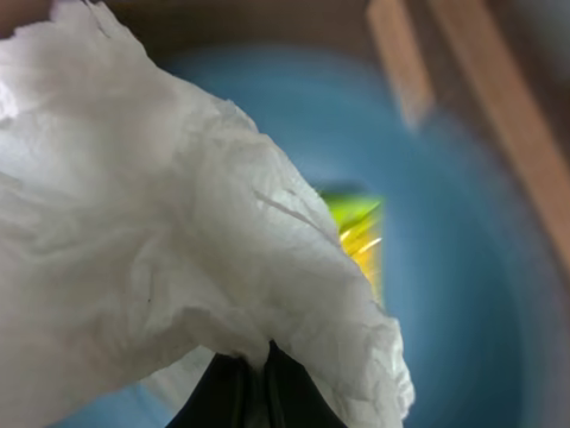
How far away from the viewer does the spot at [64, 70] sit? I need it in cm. ~15.0 centimetres
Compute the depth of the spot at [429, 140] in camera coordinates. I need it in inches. ~6.4 inches
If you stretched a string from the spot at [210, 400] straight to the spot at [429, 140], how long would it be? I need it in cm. ~13.7 centimetres
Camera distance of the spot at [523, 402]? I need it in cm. ~15.3 centimetres
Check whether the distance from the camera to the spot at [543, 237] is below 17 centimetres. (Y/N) N
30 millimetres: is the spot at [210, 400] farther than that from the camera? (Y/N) Y
